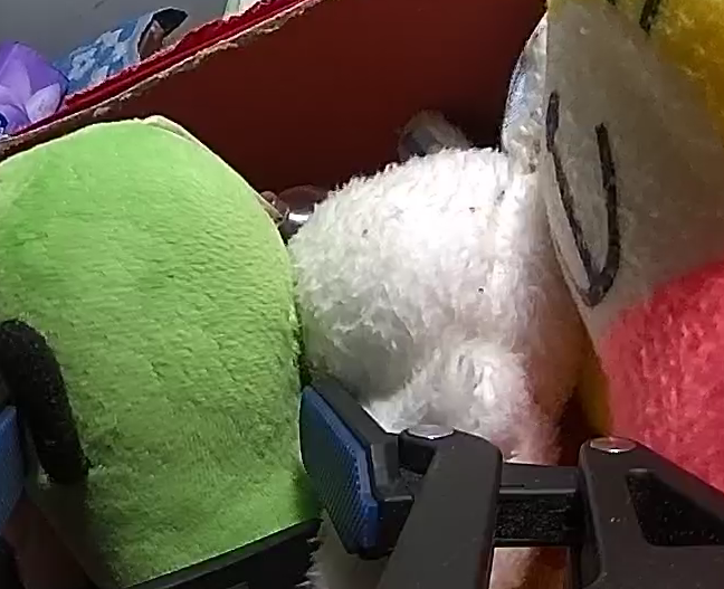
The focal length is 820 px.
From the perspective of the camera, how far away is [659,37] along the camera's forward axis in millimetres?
103

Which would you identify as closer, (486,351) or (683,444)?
(683,444)

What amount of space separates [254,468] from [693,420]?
82mm

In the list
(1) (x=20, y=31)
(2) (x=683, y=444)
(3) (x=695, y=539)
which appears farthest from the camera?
(1) (x=20, y=31)

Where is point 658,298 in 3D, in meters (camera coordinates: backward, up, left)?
(-0.118, -0.002, -0.044)

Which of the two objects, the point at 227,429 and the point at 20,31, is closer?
the point at 227,429

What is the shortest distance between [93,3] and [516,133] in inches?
24.80

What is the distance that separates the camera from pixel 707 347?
107mm

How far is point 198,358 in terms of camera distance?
144 mm

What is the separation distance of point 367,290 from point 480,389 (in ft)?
0.121

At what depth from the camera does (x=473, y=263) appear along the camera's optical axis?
15.9 cm

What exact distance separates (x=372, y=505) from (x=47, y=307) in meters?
0.067

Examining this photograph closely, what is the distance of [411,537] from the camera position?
79 millimetres

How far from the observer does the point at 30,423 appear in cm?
13.7

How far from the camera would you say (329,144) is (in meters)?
0.243

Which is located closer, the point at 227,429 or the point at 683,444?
the point at 683,444

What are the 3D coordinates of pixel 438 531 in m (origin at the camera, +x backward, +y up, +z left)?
(-0.080, -0.023, -0.008)

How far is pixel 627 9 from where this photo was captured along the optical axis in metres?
0.107

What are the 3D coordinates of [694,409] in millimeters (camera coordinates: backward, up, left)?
(-107, -16, -46)

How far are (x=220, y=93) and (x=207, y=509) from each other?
0.128 meters

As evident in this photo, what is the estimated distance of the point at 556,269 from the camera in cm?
16.1

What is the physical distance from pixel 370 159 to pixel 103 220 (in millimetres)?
124

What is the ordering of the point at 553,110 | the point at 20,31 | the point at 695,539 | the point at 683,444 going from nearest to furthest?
the point at 695,539 < the point at 683,444 < the point at 553,110 < the point at 20,31
